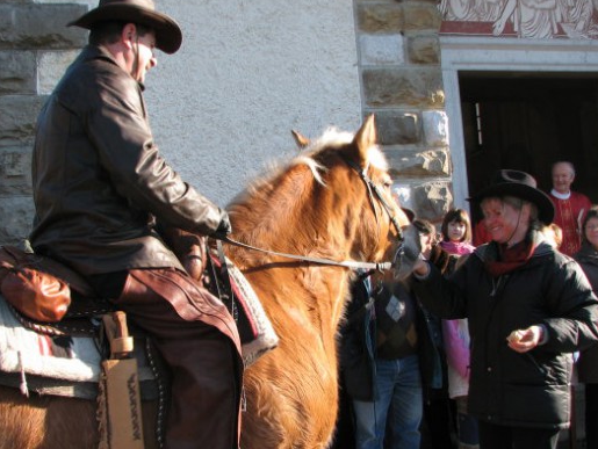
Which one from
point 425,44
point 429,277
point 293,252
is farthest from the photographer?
point 425,44

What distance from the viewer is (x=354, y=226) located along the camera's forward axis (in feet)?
11.4

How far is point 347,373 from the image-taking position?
483 cm

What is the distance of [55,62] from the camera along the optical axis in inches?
211

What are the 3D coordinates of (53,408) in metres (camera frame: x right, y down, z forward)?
(-0.89, 0.67, 2.39)

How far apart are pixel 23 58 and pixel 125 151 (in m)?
3.39

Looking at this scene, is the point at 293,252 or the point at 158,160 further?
the point at 293,252

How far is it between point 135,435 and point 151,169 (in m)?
1.00

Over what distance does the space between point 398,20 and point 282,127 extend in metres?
1.52

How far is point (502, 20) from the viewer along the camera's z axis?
23.4 ft

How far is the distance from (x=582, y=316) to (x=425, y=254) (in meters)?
1.35

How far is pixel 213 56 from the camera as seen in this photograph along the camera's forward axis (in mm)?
5858

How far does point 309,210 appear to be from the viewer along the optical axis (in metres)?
3.31

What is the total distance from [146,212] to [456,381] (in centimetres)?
323

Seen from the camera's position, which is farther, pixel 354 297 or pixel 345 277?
pixel 354 297

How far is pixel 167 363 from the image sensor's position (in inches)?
103

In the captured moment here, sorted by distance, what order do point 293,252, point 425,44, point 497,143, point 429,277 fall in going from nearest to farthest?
point 293,252, point 429,277, point 425,44, point 497,143

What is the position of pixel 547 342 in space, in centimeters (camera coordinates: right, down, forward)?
(124, 59, 339)

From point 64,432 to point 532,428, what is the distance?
232 cm

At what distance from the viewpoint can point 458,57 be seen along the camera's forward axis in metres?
6.99

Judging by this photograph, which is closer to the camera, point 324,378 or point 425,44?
point 324,378

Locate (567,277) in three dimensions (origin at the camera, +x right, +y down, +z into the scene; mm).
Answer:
(1419, 284, 3596)

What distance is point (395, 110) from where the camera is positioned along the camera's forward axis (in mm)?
6188
